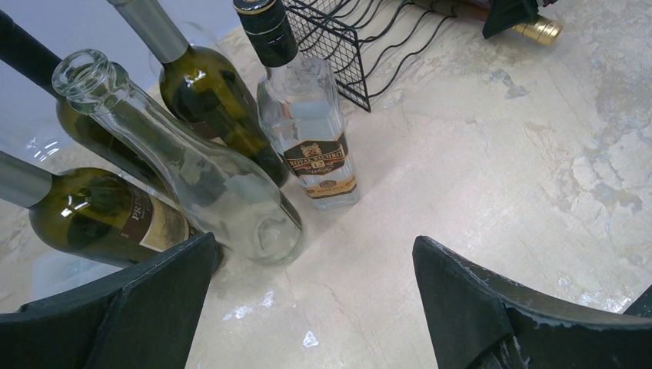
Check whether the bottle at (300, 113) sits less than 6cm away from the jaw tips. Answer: No
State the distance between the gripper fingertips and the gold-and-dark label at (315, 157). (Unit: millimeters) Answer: Roughly 170mm
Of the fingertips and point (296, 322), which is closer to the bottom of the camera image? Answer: Point (296, 322)
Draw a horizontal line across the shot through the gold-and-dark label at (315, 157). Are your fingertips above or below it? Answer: Below
